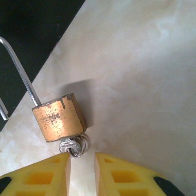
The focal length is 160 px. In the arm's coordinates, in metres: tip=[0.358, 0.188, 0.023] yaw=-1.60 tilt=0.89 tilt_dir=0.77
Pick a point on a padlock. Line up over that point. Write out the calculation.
Padlock: pixel (59, 118)
Where the gripper would land: (95, 156)
Error right in the picture ~ -0.015 m
Error up in the picture ~ 0.025 m
Picture right, in the arm's axes = (cos(yaw), sin(yaw)) = (cos(-1.60), sin(-1.60)) = (-0.029, -1.000)
Picture up, in the arm's axes = (-sin(yaw), cos(yaw)) = (1.000, -0.029)
Move = error right * picture right + error up * picture up = -0.015 * (-0.029, -1.000) + 0.025 * (1.000, -0.029) = (0.025, 0.014) m
New position = tip + move = (0.358, 0.188) + (0.025, 0.014) = (0.383, 0.202) m
Distance to move = sqrt(0.025**2 + 0.014**2) = 0.029 m
Lined up to begin with (within 0.02 m)? 0.029 >= 0.02, so no
